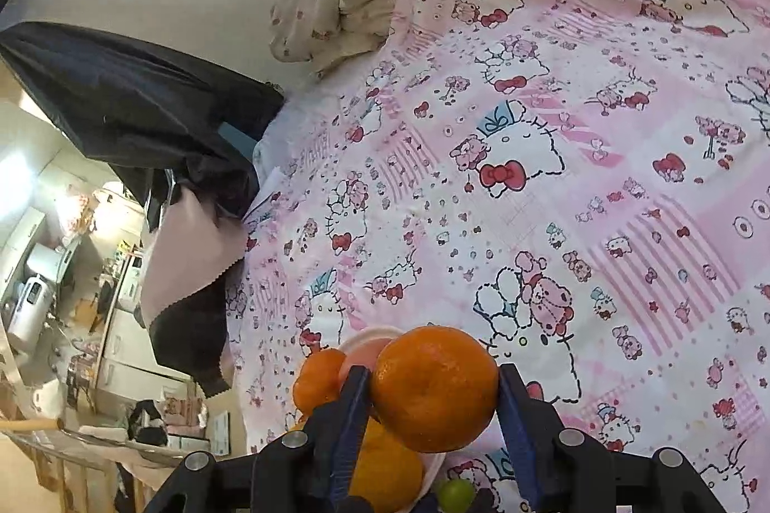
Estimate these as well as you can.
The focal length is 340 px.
The orange @ (x=435, y=380) has a width of 4.2 centimetres.
Comparing how far the pink cartoon bedsheet @ (x=609, y=151) and the orange @ (x=435, y=380) are from the camera, the farther is the pink cartoon bedsheet.
A string stretched from the orange @ (x=435, y=380) to the pink cartoon bedsheet @ (x=609, y=151) would measure 27.1 centimetres.
